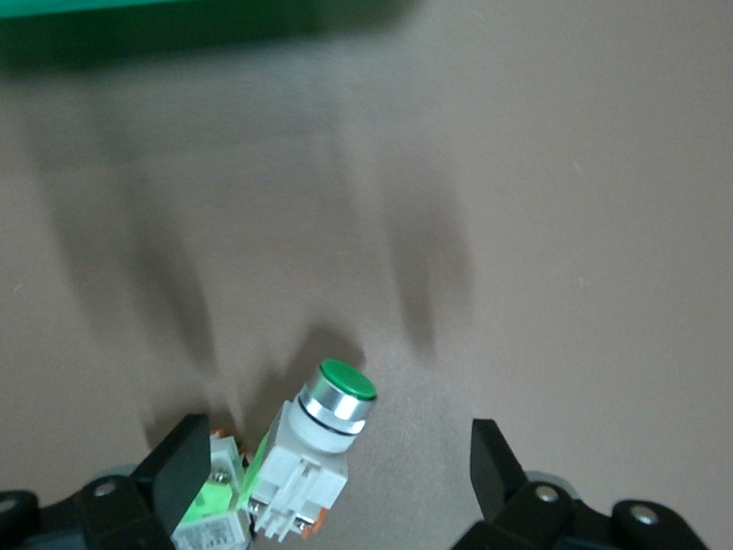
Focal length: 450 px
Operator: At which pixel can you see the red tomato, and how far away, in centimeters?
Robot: No red tomato visible.
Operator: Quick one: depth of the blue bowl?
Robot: Not found.
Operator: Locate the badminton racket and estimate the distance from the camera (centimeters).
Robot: Not in view.
Operator: the green cap at 349,379 relative to the jaws, all three axes please
Robot: Right 0.3 cm; up 2.3 cm; forward 0.8 cm.
